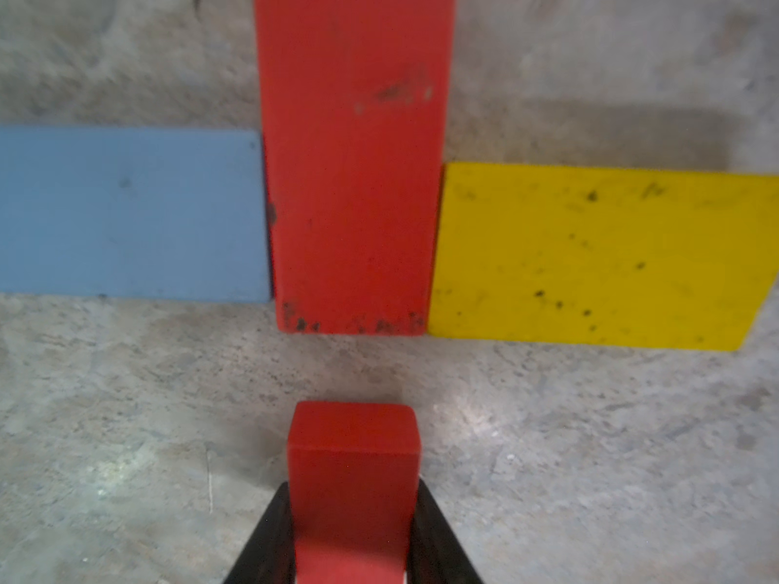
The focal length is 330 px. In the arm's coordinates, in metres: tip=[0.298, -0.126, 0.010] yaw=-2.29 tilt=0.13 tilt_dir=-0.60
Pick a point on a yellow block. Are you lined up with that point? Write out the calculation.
Yellow block: pixel (598, 256)
Spot straight below the gripper: (353, 490)
Error right in the picture ~ 0.044 m
Error up in the picture ~ 0.069 m
Picture right, in the arm's axes = (cos(yaw), sin(yaw)) = (cos(-2.29), sin(-2.29)) = (-0.659, -0.752)
Picture up, in the arm's axes = (-sin(yaw), cos(yaw)) = (0.752, -0.659)
Move = error right * picture right + error up * picture up = 0.044 * (-0.659, -0.752) + 0.069 * (0.752, -0.659) = (0.023, -0.079) m
Target = tip + move = (0.298, -0.126) + (0.023, -0.079) = (0.321, -0.205) m
Length of the move = sqrt(0.023**2 + (-0.079)**2) = 0.082 m
Lined up (within 0.02 m)? 0.082 >= 0.02, so no
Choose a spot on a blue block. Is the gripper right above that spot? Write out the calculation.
Blue block: pixel (82, 211)
Spot straight below the gripper: (353, 490)
Error right in the picture ~ -0.049 m
Error up in the picture ~ 0.076 m
Picture right, in the arm's axes = (cos(yaw), sin(yaw)) = (cos(-2.29), sin(-2.29)) = (-0.659, -0.752)
Picture up, in the arm's axes = (-sin(yaw), cos(yaw)) = (0.752, -0.659)
Move = error right * picture right + error up * picture up = -0.049 * (-0.659, -0.752) + 0.076 * (0.752, -0.659) = (0.089, -0.013) m
Target = tip + move = (0.298, -0.126) + (0.089, -0.013) = (0.387, -0.139) m
Length of the move = sqrt(0.089**2 + (-0.013)**2) = 0.090 m
Lined up (within 0.02 m)? 0.090 >= 0.02, so no
